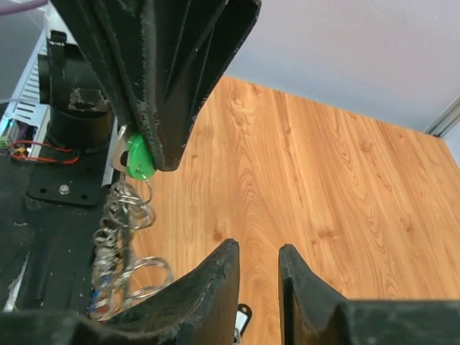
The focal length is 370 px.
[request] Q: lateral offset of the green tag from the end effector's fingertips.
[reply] Left by 4.8 cm.
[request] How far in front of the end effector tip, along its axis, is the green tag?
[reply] 2.7 cm.
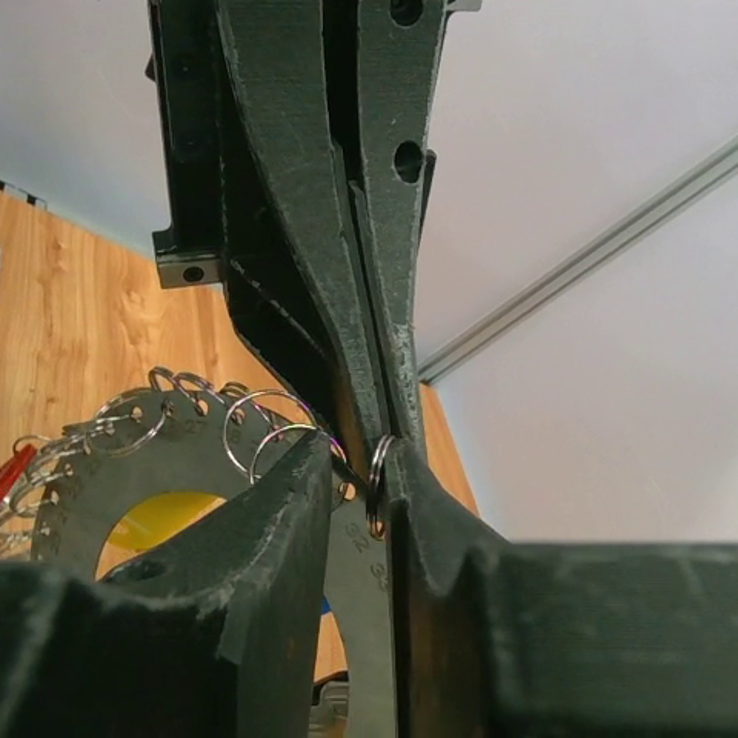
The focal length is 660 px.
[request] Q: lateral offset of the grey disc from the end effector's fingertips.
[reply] Left by 4.5 cm.
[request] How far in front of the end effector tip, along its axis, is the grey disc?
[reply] 0.6 cm.
